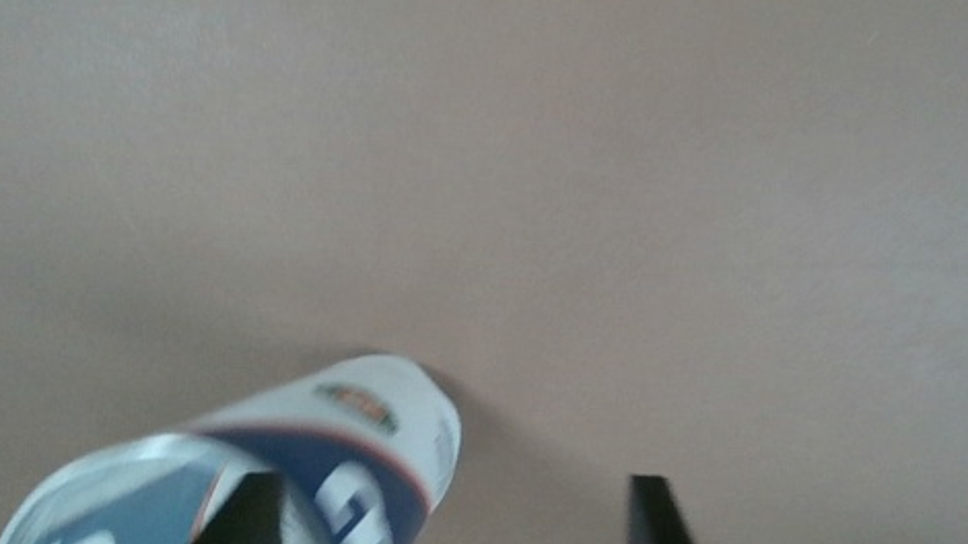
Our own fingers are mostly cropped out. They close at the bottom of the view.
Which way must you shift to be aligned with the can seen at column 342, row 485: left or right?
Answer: left
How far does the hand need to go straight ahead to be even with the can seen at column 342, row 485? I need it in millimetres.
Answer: 31
